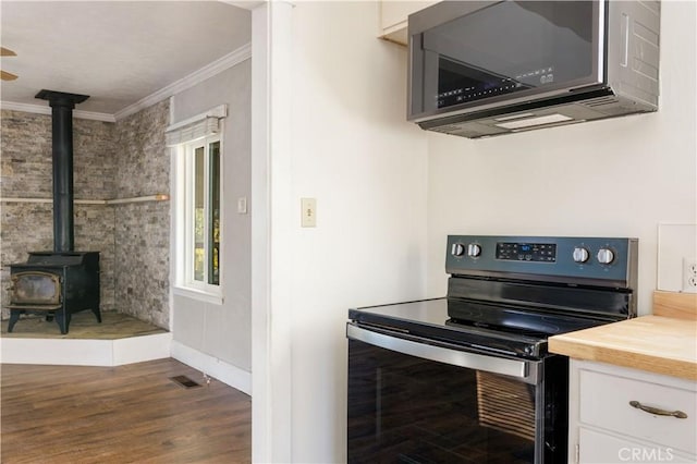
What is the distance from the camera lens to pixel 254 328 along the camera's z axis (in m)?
1.91

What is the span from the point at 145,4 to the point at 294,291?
2.02 metres

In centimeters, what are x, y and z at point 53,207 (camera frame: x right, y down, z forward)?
(-292, -24, 534)

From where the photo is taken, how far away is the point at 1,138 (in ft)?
17.9

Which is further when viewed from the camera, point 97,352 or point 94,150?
point 94,150

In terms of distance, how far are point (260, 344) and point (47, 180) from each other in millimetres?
4867

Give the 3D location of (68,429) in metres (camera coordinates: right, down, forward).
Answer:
(-1.57, 1.11, 3.03)

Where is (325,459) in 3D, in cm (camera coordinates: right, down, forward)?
(-9, 85, 201)

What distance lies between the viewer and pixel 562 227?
1.84 m

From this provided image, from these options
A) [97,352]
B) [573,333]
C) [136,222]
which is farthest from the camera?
[136,222]

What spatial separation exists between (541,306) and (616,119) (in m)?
0.63

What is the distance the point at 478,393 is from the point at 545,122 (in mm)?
930

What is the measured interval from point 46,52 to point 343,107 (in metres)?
2.88

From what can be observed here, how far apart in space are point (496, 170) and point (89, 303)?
441 centimetres

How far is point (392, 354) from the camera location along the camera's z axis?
5.36 feet

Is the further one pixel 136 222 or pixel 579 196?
pixel 136 222

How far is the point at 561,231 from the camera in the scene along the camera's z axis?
1.84 meters

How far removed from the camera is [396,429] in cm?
163

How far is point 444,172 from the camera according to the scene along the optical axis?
88.8 inches

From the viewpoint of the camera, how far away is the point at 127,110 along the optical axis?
561 centimetres

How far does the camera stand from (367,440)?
5.67 feet

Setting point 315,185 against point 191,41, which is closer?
point 315,185

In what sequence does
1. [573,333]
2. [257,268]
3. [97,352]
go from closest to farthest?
[573,333] < [257,268] < [97,352]
